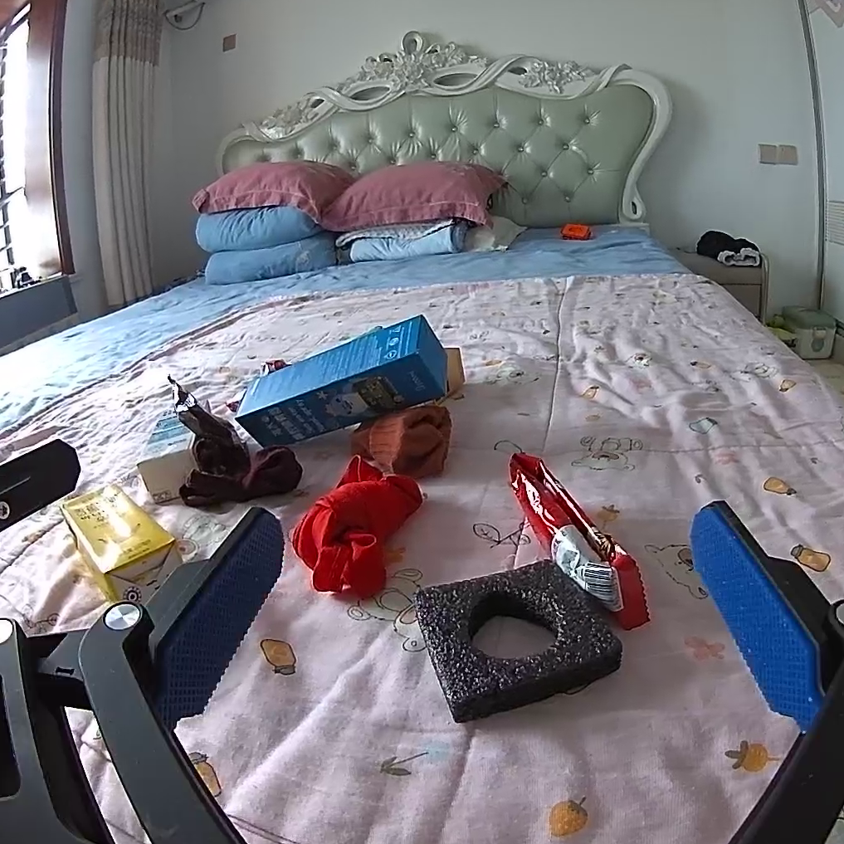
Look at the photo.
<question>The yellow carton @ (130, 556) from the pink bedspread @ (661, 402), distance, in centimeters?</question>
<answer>Around 40.7 centimeters.</answer>
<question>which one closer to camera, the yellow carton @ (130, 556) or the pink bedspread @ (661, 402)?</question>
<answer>It's the yellow carton.</answer>
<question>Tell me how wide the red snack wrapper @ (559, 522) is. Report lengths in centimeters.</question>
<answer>Approximately 2.4 centimeters.</answer>
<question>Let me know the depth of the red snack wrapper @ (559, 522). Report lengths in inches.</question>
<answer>8.9 inches, roughly.</answer>
